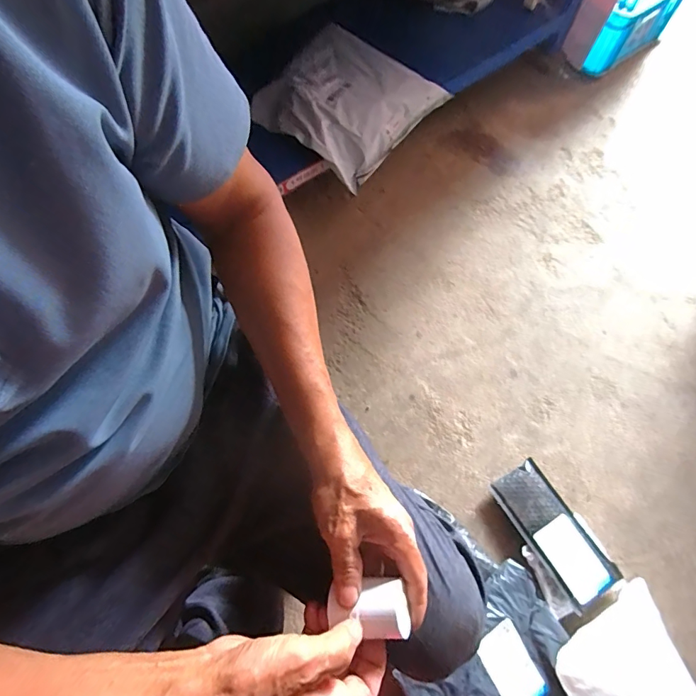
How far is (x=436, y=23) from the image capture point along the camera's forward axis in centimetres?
125.7

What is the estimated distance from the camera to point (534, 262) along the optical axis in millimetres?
1059

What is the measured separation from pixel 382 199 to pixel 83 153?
98.9cm

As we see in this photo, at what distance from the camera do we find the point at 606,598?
0.761 metres

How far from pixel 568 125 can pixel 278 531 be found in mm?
1417

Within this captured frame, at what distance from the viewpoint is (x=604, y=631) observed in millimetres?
698

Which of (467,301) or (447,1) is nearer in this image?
(467,301)

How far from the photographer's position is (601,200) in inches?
45.15

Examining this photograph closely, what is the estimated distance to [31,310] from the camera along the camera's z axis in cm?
21.3

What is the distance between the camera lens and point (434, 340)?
96.6cm

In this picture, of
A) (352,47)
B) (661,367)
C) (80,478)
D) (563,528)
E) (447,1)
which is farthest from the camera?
(447,1)

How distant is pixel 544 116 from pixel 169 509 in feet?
4.791

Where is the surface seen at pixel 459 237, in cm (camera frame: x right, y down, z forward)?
(28.1, -27.9, 107.7)

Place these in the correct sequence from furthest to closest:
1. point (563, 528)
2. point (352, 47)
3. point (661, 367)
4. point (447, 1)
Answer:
point (447, 1) → point (352, 47) → point (661, 367) → point (563, 528)

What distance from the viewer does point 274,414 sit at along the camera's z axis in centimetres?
44.9

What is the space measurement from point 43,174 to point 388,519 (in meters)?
0.312

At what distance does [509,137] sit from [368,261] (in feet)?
2.066

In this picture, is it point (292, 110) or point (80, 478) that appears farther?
point (292, 110)

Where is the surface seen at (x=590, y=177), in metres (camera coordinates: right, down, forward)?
(0.673, -0.473, 1.186)

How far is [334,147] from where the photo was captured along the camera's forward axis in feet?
3.200

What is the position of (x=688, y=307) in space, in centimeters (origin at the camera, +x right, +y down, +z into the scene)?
(80.0, -9.6, 100.5)

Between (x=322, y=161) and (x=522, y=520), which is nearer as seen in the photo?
(x=522, y=520)

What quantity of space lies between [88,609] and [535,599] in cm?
67.6
